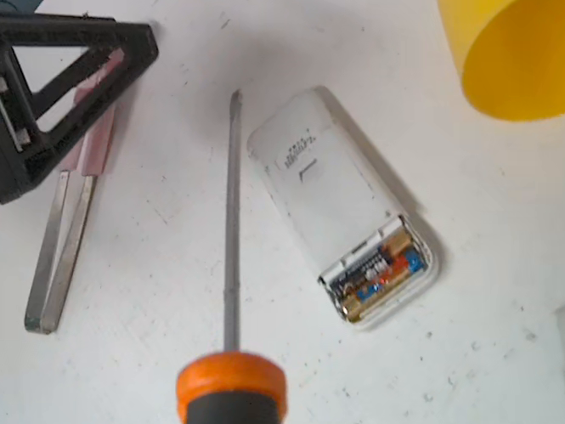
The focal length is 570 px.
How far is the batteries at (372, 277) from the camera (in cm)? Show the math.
Physical size ≈ 4.7 cm
Edges: (337, 305), (419, 243)
Size in pixels = √((419 - 337)² + (305 - 243)²) = 103 px
Distance = focal length × physical size / size in pixels = 570 × 4.7 / 103 = 26.0 cm
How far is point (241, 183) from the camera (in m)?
0.357
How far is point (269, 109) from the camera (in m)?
0.373
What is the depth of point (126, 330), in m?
0.359
